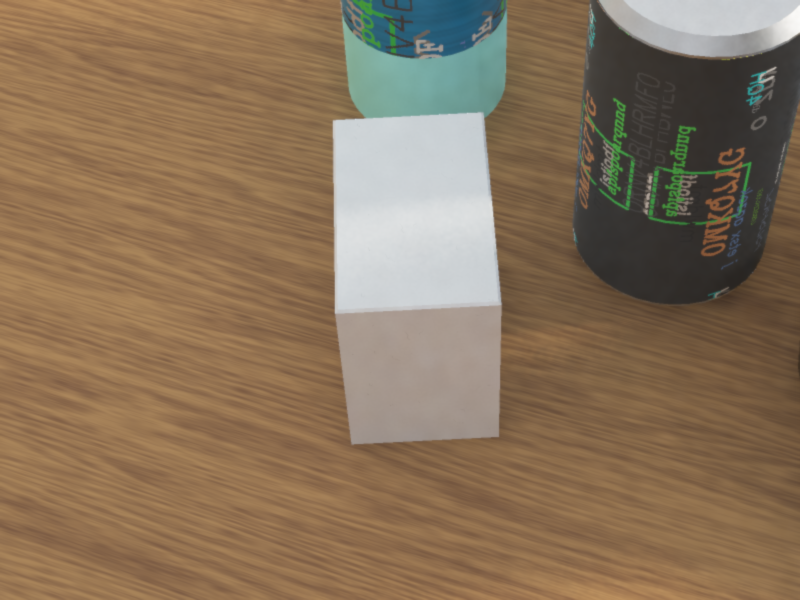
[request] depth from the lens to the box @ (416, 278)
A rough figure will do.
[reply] Roughly 437 mm from the viewpoint.
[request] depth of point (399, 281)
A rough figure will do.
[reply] Roughly 436 mm from the viewpoint.
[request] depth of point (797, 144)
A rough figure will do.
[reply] Roughly 557 mm from the viewpoint.
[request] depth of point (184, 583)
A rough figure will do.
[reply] Roughly 461 mm from the viewpoint.
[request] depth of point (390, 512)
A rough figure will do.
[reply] Roughly 472 mm from the viewpoint.
